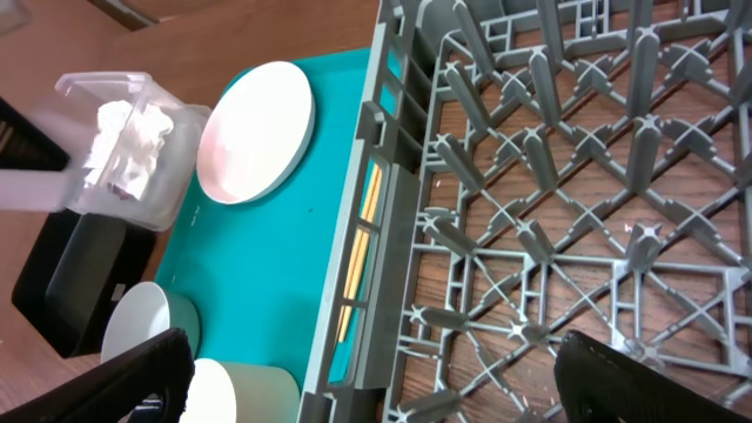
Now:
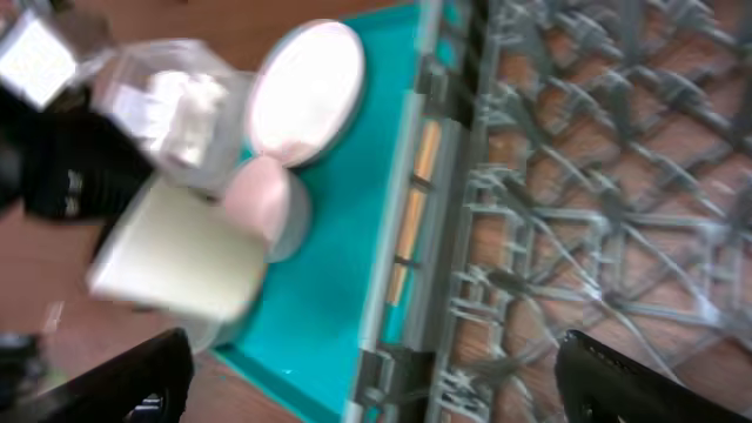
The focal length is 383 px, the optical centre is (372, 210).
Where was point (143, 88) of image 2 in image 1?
[85, 117]
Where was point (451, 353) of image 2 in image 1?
[397, 389]
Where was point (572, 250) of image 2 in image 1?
[503, 285]
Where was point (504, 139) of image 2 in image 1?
[445, 177]
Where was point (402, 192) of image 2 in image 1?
[348, 232]
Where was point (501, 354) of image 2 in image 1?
[441, 386]
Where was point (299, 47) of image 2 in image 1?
[248, 84]
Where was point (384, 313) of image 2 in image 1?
[330, 354]
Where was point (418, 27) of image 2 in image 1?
[366, 74]
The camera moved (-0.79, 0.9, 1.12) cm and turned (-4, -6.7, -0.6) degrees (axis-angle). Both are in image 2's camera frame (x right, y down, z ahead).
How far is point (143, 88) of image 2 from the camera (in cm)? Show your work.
Same point in image 1: (85, 117)
Lens distortion: small
Without the rotation = (85, 117) rotated by (4, 6.7, 0.6) degrees = (146, 94)
Parallax in y = 94 - 88 = 6 px, too small to triangulate
Depth by eye ≈ 67.6 cm
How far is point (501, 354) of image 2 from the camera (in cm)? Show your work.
Same point in image 1: (441, 386)
Lens distortion: small
Without the rotation = (441, 386) rotated by (4, 6.7, 0.6) degrees = (484, 360)
Parallax in x = 484 - 501 = -17 px
Pixels from centre = 484 - 372 = 112 px
Depth = (focal length * move right - pixels from centre * move ahead) / parallax = (383 * (-0.79) - 112 * 1.12) / (-17) = (-302.57 - 125.44) / (-17) = -428.01 / (-17) = 25.2 cm
